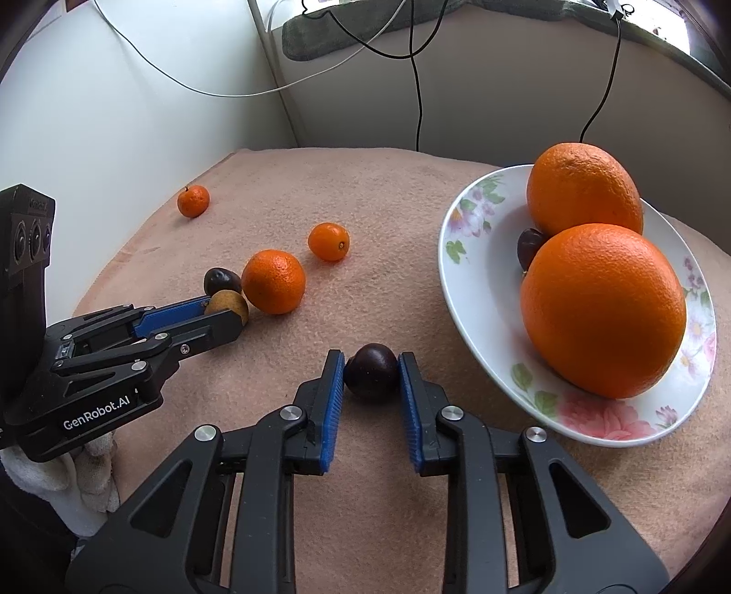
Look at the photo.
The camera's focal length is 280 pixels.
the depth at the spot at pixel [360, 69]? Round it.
32 centimetres
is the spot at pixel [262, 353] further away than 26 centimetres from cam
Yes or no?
no
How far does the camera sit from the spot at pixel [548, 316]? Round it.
8 centimetres
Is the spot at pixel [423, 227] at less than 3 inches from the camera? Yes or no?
no
